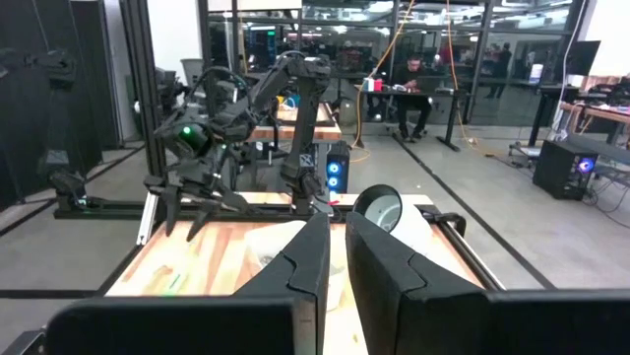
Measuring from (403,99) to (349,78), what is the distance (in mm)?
701

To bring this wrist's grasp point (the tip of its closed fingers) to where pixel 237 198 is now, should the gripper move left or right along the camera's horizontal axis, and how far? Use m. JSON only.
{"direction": "left", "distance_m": 0.151}

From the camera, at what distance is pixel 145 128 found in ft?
2.361

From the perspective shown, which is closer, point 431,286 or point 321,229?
point 431,286

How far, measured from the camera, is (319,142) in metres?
1.800

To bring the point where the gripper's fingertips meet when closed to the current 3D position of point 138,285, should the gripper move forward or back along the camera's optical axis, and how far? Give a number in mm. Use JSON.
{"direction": "forward", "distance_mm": 492}

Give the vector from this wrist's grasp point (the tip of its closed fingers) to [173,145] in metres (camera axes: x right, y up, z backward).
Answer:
(-0.261, 0.077, -0.466)

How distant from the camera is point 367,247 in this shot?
82mm

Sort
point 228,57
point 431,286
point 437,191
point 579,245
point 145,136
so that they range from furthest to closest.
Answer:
point 228,57 > point 437,191 > point 579,245 > point 145,136 > point 431,286

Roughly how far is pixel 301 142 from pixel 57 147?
1.905 ft

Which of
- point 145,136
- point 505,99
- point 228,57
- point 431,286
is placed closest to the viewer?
point 431,286

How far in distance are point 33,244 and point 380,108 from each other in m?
3.517

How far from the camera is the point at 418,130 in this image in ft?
13.346

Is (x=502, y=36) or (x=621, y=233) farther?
(x=502, y=36)

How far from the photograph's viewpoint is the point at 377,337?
77mm

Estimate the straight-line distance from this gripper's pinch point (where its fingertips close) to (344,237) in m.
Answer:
0.689

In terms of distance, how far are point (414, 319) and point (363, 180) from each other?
2.991 metres

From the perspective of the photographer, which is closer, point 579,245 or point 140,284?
point 140,284

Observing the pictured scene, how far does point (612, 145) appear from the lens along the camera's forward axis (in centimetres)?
273.3

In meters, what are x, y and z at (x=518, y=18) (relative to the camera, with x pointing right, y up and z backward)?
(2.417, 1.877, -3.737)

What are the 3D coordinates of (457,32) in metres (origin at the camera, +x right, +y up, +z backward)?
(1.762, 1.780, -3.891)

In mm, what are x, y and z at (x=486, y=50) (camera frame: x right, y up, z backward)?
(2123, 1550, -3886)

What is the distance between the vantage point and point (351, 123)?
13.169ft

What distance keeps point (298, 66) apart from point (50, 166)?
24.62 inches

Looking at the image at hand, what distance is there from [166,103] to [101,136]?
6.818 feet

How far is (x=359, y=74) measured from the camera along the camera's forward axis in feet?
13.241

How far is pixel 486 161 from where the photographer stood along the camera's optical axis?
3.713 meters
